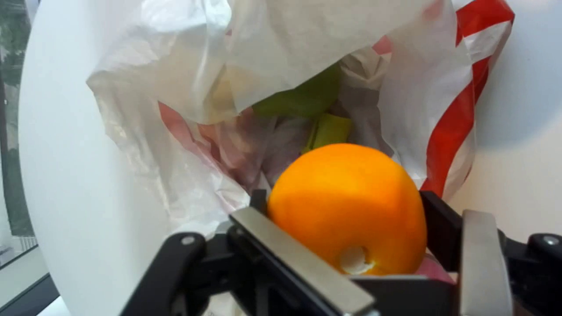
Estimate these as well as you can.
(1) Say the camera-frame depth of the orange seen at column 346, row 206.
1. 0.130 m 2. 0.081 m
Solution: 1
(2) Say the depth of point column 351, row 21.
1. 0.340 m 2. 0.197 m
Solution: 2
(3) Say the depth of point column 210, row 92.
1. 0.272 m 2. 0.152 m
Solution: 1
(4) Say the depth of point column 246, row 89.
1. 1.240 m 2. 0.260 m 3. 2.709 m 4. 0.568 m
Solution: 2
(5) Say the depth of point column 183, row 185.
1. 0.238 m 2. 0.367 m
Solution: 2
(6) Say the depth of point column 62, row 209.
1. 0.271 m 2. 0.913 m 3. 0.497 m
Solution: 3
